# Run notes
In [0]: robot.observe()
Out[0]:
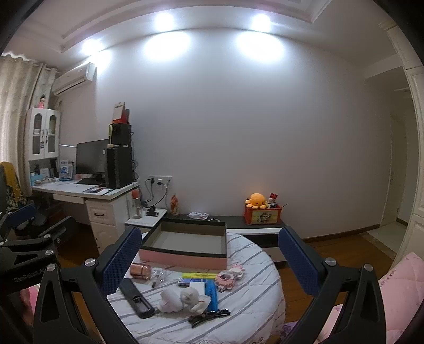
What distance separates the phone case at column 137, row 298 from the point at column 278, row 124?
Approx. 1.70 m
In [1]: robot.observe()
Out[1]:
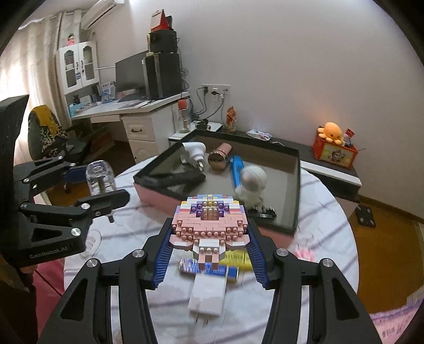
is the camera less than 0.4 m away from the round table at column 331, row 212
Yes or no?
Yes
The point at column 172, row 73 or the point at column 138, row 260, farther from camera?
The point at column 172, row 73
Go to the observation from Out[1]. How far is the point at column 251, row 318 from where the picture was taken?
Approx. 0.14 m
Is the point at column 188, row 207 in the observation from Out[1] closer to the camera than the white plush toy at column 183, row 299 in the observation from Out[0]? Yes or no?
Yes
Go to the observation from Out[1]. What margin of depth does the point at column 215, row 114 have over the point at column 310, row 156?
Approx. 0.34 m
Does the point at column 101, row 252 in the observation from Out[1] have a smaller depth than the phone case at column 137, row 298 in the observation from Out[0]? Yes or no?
Yes
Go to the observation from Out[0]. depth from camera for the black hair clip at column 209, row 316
Approx. 0.27 m
